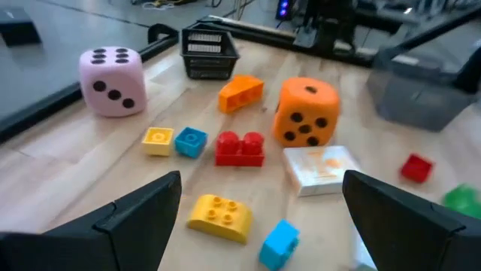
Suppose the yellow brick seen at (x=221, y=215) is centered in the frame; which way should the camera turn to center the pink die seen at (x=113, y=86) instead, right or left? Left.
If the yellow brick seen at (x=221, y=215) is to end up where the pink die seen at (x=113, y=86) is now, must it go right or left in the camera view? Left.
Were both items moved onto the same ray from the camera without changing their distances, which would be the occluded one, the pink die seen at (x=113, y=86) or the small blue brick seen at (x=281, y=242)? The pink die.
